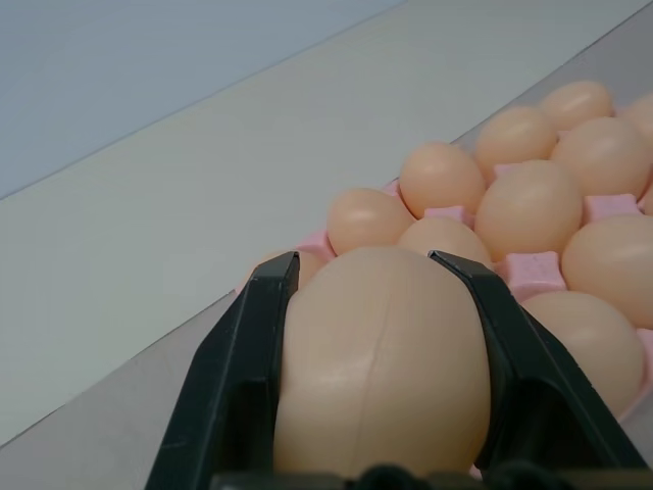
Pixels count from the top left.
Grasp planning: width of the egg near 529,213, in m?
~0.041 m
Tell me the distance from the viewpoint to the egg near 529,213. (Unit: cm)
~15.4 cm
